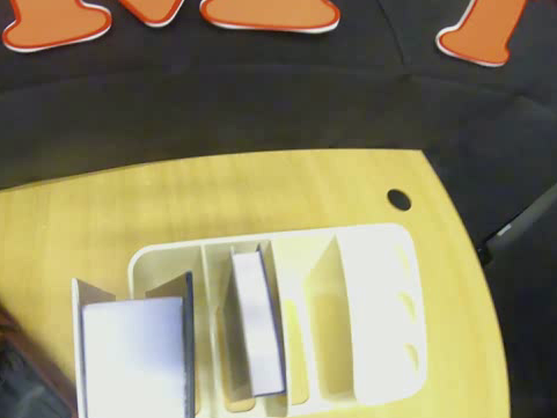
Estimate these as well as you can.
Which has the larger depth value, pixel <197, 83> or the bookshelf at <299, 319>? The more distant is the bookshelf at <299, 319>.
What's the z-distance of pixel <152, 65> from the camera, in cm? The camera is 41.8cm from pixel <152, 65>.
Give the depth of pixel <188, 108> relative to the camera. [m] Roughly 0.533m.
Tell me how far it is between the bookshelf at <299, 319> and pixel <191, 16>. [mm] My estimate is 488mm.
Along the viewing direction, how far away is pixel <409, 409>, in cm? Close to 50.9cm.
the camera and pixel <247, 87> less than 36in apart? yep
